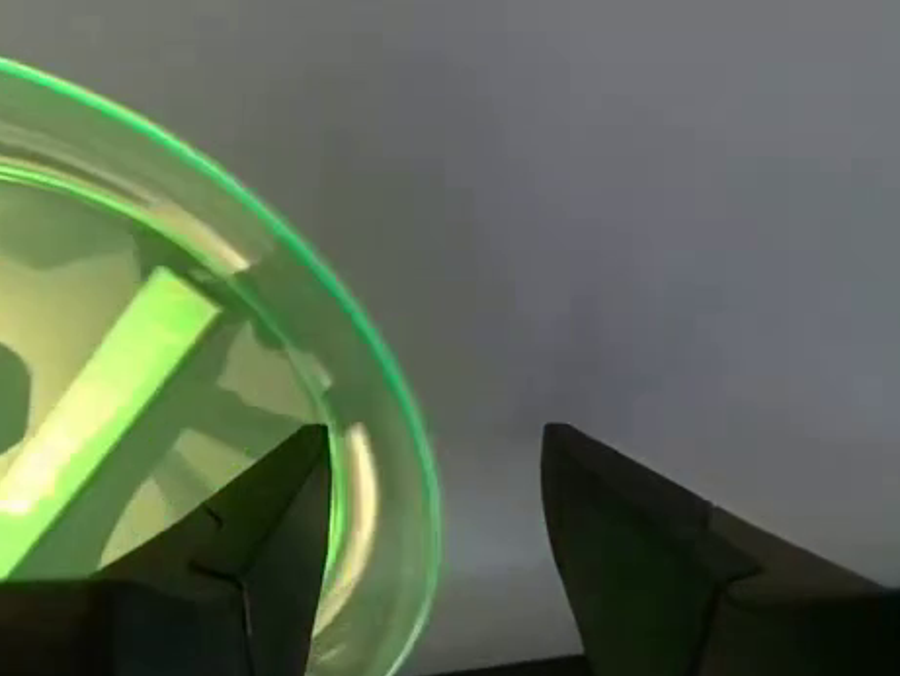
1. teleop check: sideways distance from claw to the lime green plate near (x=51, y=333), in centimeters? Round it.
7 to the left
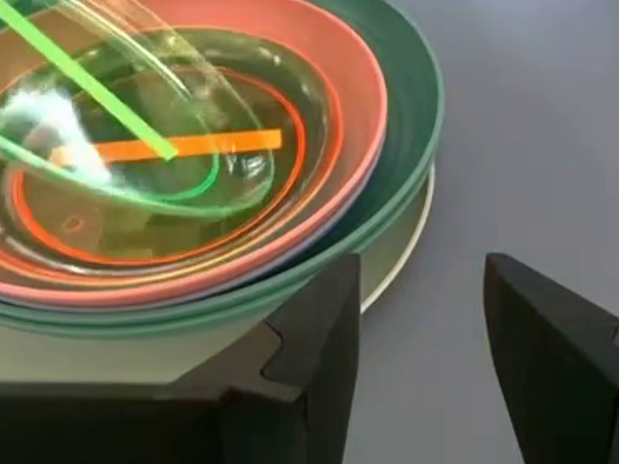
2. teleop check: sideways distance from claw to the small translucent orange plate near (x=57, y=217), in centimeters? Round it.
13 to the left
